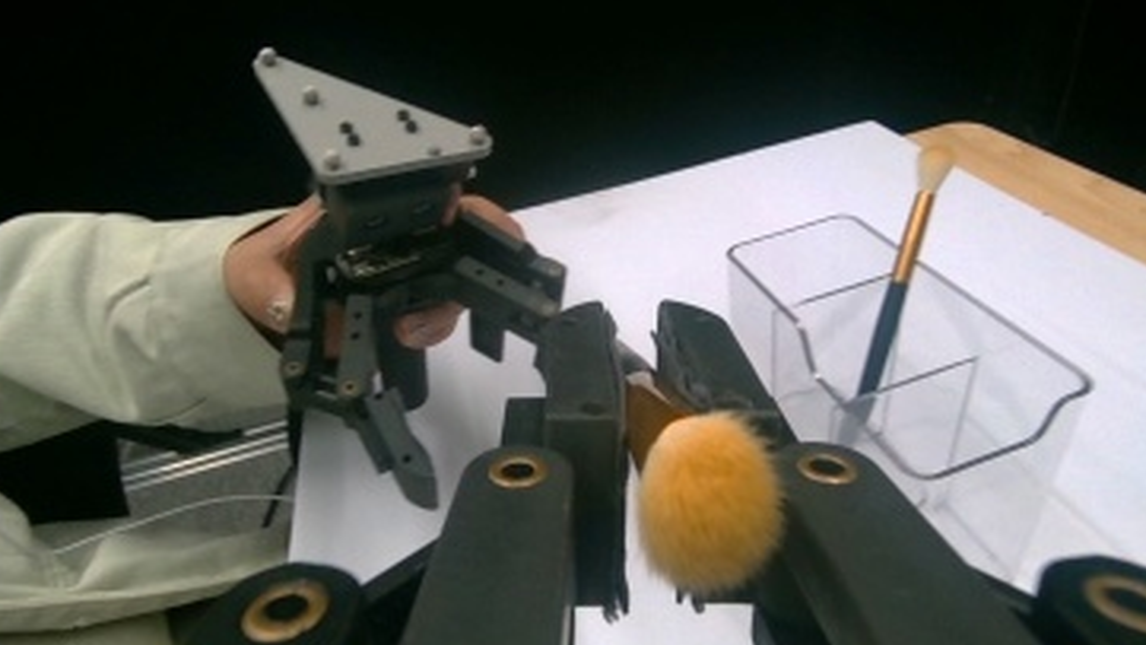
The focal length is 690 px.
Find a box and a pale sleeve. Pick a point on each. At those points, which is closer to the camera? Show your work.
Box: pixel (963, 420), depth ≈ 26.3 cm
Pale sleeve: pixel (77, 325), depth ≈ 36.6 cm
Depths: 26.3 < 36.6
Answer: box
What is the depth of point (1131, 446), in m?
0.304
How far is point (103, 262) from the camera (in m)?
0.371
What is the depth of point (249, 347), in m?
0.355
